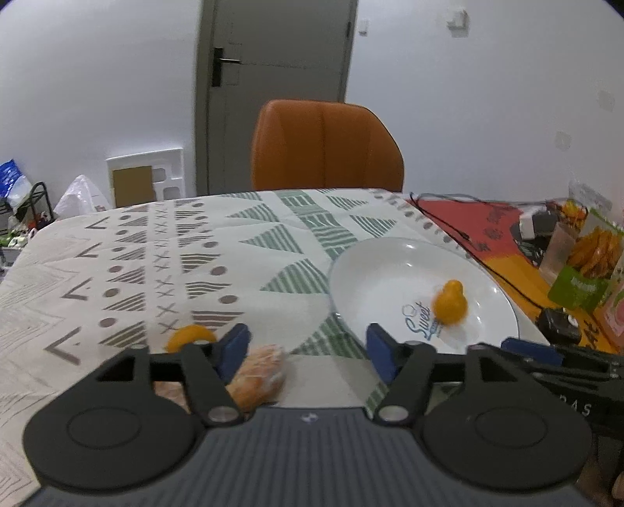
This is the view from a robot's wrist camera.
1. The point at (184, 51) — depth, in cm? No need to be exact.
115 cm
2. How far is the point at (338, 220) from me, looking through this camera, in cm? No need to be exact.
45 cm
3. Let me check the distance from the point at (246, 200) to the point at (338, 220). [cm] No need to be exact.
16 cm
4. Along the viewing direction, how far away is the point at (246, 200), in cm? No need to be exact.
48 cm
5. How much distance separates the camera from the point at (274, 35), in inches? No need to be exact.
50 in
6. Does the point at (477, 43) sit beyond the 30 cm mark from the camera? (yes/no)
yes
